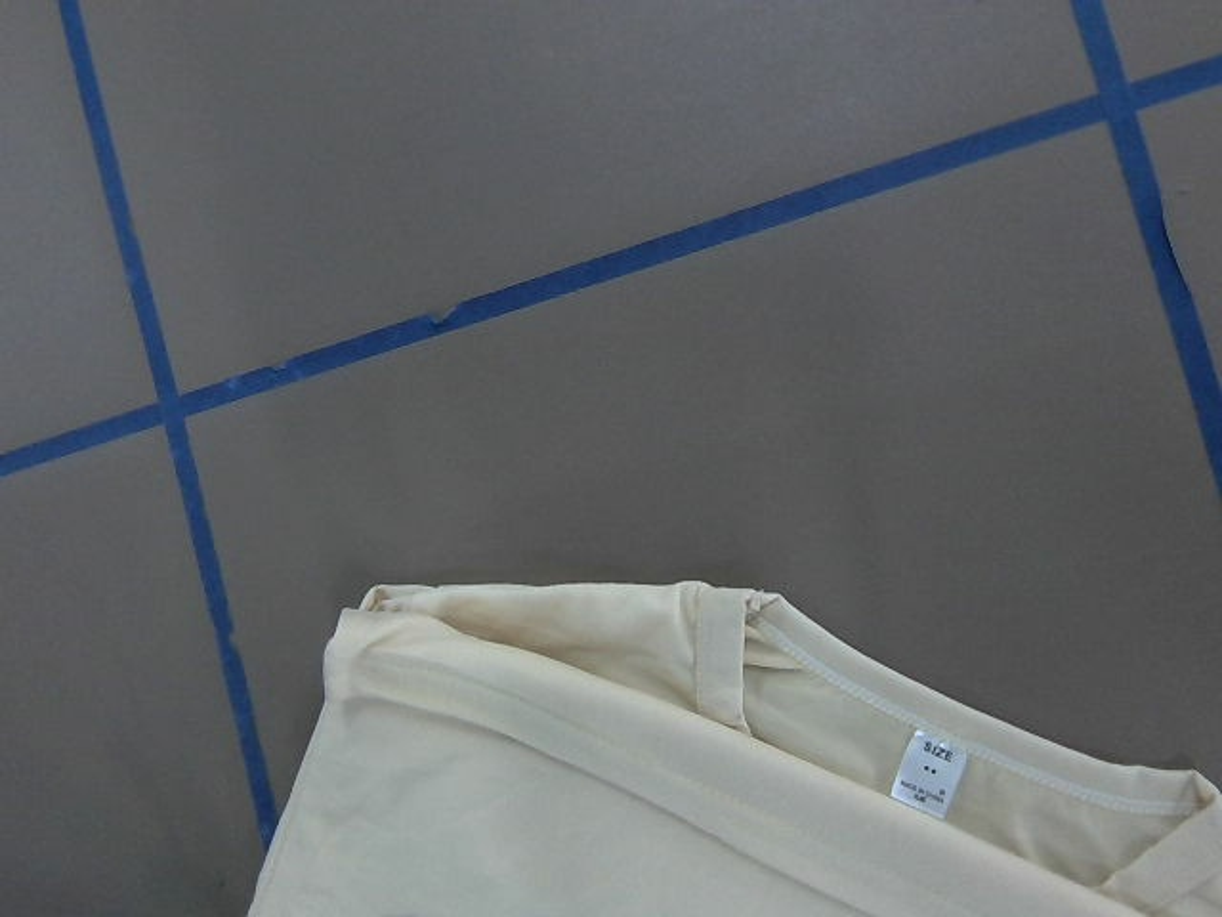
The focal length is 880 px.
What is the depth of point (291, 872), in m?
0.345
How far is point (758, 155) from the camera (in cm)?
33.9
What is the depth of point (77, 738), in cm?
39.3
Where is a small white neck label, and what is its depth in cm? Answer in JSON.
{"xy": [930, 768], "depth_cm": 32.3}
